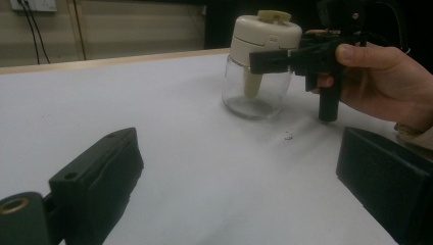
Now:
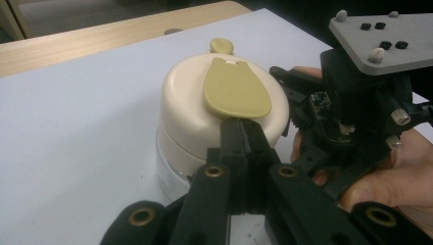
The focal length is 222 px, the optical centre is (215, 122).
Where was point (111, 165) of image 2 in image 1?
[191, 98]
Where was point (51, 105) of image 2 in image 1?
[150, 75]
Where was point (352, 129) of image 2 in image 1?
[339, 31]
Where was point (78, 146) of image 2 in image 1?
[169, 89]
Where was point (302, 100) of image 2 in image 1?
[311, 40]
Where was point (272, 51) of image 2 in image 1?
hidden
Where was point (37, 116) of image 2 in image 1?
[143, 78]
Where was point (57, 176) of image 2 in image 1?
[160, 98]
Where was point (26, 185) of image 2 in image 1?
[143, 99]
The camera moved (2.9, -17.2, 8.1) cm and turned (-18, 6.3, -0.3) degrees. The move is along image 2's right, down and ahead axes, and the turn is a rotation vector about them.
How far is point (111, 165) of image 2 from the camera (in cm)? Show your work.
Same point in image 1: (191, 98)
Lens distortion: small
With the camera's turn undone = (191, 98) rotated by (18, -6.3, 0.3) degrees = (163, 21)
Shift in y = 21 - 165 = -144 px
Pixels from centre = 21 - 122 = -101 px
Depth = (focal length · move down - pixels from centre · move ahead) / shift = (222 · (-17.2) - (-101) · 8.1) / (-144) = (-3818.4 - (-818.1)) / (-144) = -3000.3 / (-144) = 20.8 cm
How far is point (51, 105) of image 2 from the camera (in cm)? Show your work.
Same point in image 1: (150, 75)
Lens distortion: small
With the camera's turn undone = (150, 75) rotated by (18, -6.3, 0.3) degrees = (112, -11)
Shift in y = -11 - 105 = -116 px
Pixels from centre = -11 - 122 = -133 px
Depth = (focal length · move down - pixels from centre · move ahead) / shift = (222 · (-17.2) - (-133) · 8.1) / (-116) = (-3818.4 - (-1077.3)) / (-116) = -2741.1 / (-116) = 23.6 cm
